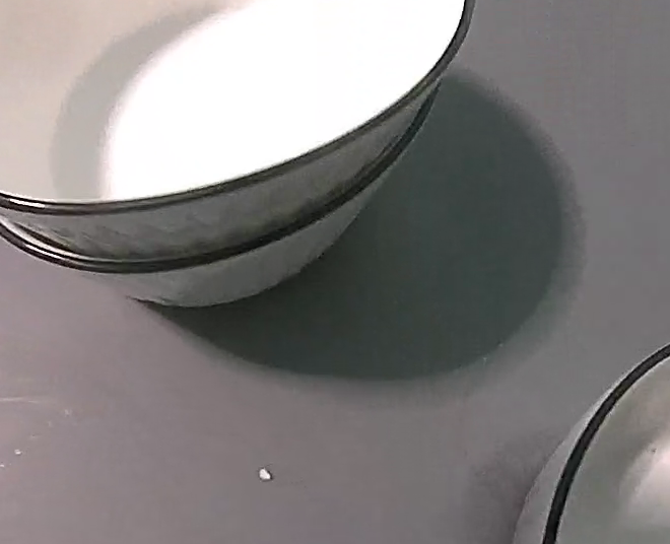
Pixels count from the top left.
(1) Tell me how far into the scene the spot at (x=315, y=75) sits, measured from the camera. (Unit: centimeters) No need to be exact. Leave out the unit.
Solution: 17
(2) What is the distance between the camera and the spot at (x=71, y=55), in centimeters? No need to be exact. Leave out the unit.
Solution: 16
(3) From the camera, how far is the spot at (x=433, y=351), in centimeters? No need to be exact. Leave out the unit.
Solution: 17
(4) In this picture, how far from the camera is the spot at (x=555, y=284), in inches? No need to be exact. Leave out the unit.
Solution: 7
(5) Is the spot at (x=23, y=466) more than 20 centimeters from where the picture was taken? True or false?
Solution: false
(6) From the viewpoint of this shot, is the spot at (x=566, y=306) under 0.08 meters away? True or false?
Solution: false
